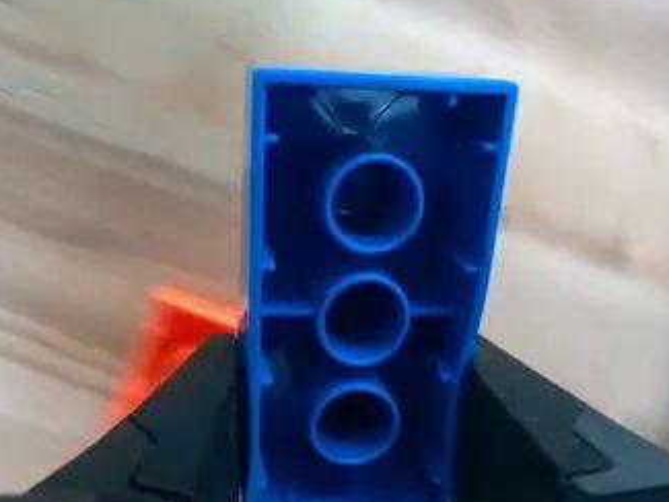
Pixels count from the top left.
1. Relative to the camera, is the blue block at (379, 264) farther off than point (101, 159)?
no
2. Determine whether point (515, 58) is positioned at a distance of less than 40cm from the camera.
yes
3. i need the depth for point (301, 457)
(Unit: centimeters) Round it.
10cm
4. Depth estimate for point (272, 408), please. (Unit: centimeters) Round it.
9cm
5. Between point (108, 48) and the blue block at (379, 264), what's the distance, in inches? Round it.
4in
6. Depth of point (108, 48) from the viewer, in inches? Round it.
7in
